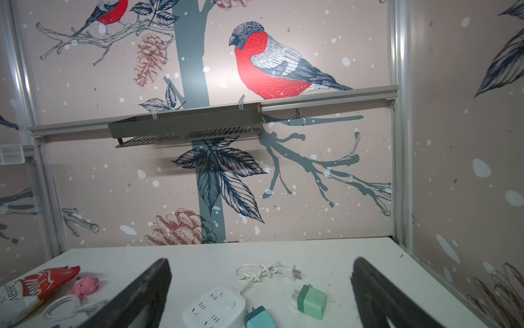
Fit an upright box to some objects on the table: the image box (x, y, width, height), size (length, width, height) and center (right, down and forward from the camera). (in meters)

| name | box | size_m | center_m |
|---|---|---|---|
| green power adapter | [293, 285, 34, 35] | [0.066, 0.037, 0.027] | [0.088, 0.248, 0.361] |

